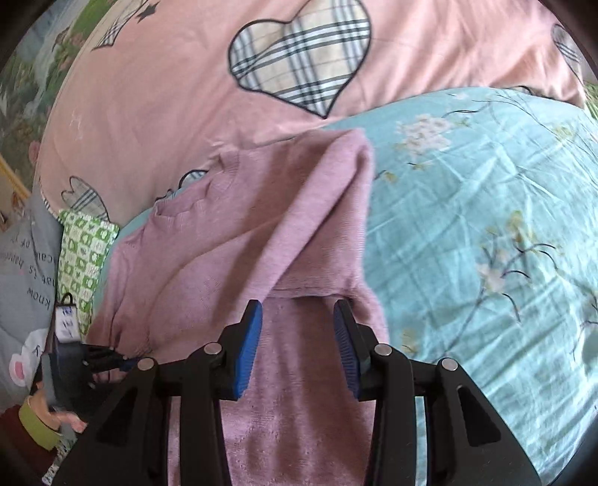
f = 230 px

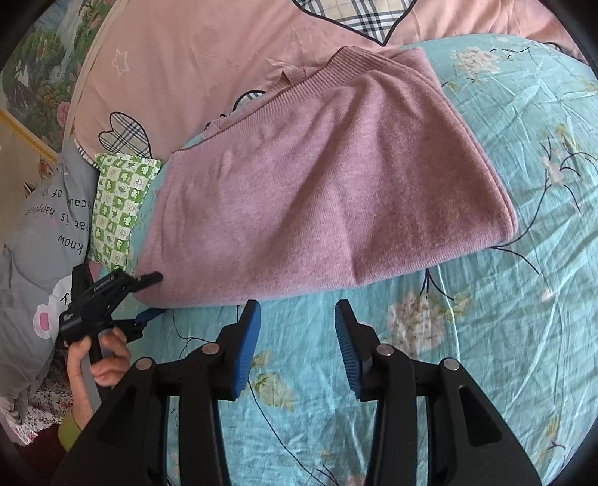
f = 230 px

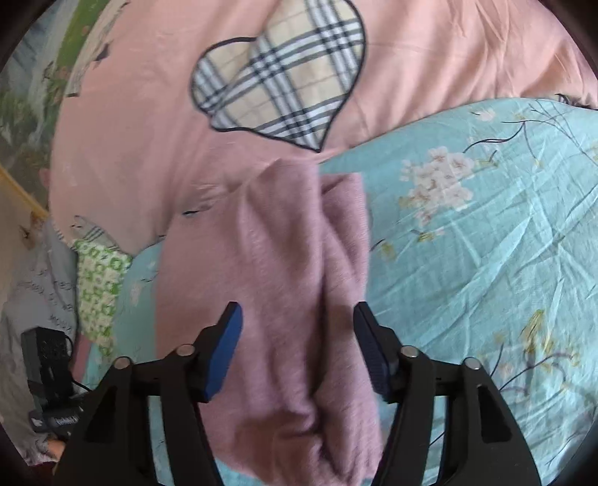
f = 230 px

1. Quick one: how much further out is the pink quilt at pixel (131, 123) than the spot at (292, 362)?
6.6 centimetres.
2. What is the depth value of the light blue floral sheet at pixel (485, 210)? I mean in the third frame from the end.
14.4 centimetres.
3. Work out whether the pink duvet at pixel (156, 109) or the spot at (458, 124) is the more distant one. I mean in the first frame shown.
The pink duvet at pixel (156, 109).
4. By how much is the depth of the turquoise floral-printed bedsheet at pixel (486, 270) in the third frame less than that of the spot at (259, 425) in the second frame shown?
4.9 centimetres.
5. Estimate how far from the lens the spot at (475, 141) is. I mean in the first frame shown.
16.9 centimetres.
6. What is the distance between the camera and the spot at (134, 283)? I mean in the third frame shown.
43.1 centimetres.
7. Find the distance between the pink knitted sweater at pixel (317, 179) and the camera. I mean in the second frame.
20.6 centimetres.
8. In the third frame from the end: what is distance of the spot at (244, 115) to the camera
27.7 centimetres.
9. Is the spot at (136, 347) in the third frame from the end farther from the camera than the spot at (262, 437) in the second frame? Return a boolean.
True
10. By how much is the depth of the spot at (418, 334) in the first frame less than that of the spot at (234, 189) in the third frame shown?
15.9 centimetres.
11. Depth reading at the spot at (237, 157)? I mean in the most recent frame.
26.2 centimetres.
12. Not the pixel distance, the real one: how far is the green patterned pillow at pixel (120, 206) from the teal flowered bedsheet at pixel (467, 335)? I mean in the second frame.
70.7 centimetres.
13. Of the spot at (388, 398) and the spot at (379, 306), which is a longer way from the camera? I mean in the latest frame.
The spot at (379, 306).
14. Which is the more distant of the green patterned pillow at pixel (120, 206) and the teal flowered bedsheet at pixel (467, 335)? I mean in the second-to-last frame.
The green patterned pillow.
